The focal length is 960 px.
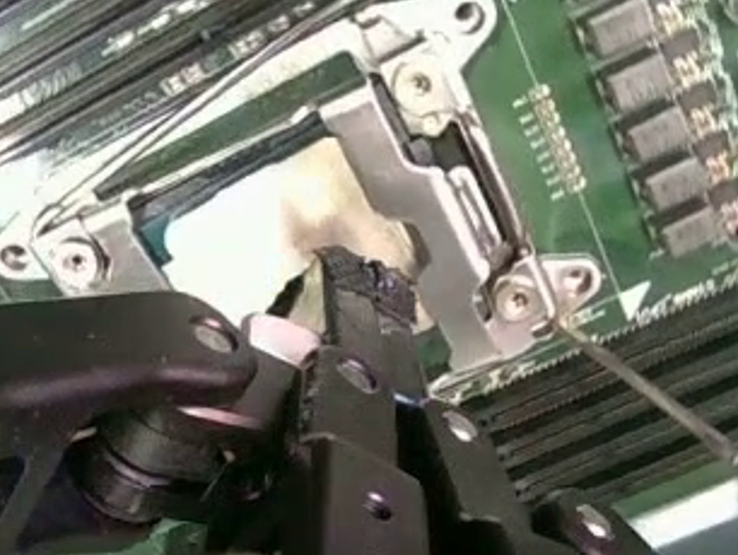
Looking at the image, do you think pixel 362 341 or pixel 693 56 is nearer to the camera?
pixel 362 341

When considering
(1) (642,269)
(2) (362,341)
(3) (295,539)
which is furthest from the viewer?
(1) (642,269)

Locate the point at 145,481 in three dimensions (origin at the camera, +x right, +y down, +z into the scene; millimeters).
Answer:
(-25, 23, 103)

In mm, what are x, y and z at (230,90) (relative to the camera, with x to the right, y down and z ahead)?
(-24, -32, 170)

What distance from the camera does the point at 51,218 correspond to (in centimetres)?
17.5

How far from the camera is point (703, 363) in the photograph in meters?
0.201

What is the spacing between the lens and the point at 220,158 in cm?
17.2

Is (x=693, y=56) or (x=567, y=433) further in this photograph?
(x=567, y=433)

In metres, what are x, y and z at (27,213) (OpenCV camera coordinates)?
(-0.064, -0.012, 0.176)

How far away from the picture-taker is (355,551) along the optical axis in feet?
0.269

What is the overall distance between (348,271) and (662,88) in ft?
0.208

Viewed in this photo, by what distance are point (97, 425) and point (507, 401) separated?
0.381ft

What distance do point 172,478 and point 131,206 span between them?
7.9 centimetres

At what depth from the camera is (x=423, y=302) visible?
18.2 centimetres

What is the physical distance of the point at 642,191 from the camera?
0.184m

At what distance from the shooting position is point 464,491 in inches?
4.32

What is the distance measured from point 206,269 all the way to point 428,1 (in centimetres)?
6.1

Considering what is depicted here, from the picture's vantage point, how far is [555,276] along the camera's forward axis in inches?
7.52

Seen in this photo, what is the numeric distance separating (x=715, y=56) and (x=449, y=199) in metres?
0.054

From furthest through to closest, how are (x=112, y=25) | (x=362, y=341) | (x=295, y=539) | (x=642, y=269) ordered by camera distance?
1. (x=642, y=269)
2. (x=112, y=25)
3. (x=362, y=341)
4. (x=295, y=539)

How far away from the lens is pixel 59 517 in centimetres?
9.8

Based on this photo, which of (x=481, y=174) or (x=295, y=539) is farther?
(x=481, y=174)
